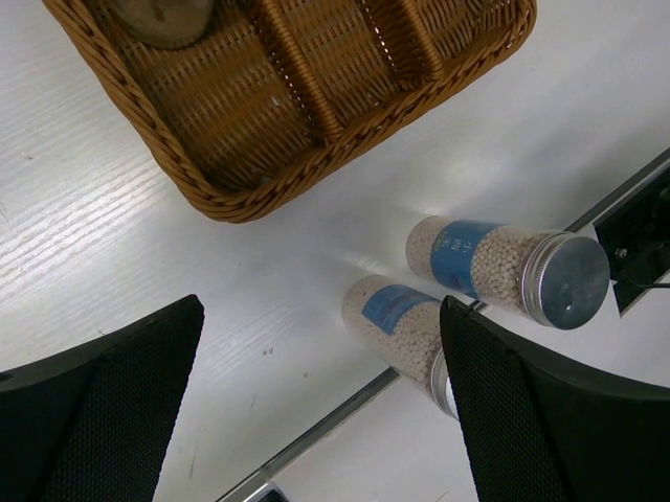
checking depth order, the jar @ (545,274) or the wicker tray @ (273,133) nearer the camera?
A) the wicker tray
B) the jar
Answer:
B
